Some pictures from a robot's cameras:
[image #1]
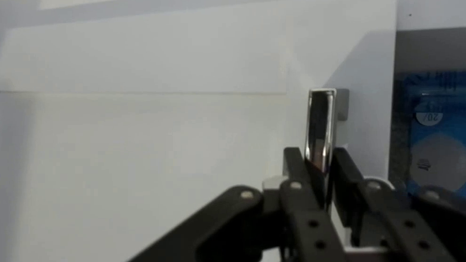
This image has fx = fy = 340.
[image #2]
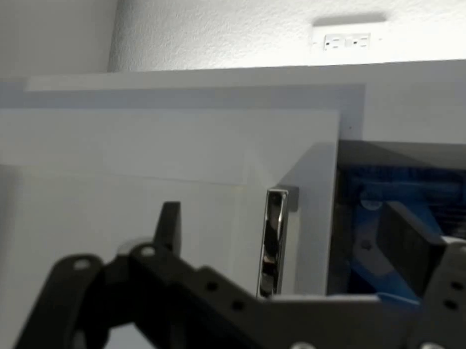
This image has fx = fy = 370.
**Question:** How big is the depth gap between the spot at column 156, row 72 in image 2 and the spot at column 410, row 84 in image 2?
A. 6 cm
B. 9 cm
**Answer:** A

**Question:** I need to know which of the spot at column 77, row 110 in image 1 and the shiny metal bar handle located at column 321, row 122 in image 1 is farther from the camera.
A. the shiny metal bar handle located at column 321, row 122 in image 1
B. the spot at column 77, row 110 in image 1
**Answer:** B

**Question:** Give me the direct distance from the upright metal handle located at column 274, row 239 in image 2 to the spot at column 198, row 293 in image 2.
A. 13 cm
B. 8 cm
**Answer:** A

